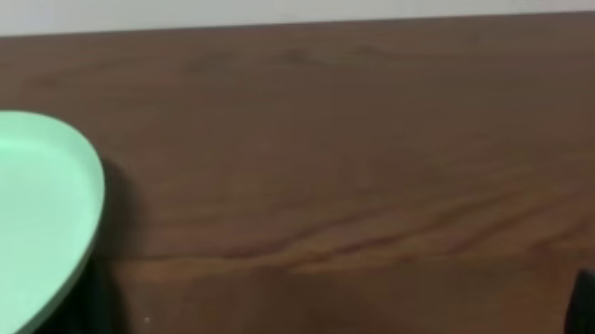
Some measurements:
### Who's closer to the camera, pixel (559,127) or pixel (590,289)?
pixel (590,289)

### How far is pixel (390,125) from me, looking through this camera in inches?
17.6

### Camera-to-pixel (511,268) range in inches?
13.1

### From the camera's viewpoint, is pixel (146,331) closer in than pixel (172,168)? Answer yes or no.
yes

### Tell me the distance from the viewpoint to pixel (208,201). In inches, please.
14.6

